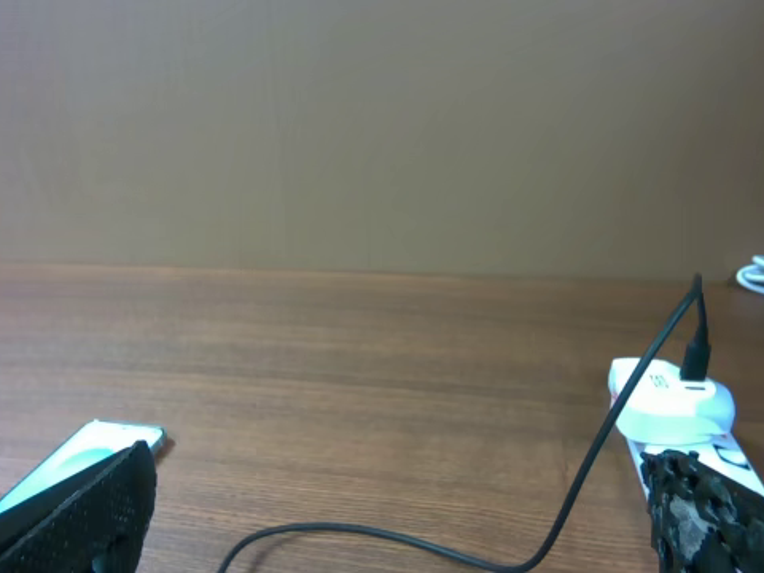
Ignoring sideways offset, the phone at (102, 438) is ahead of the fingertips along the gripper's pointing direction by 219 mm.
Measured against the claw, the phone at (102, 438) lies left.
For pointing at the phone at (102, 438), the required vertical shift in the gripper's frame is down.
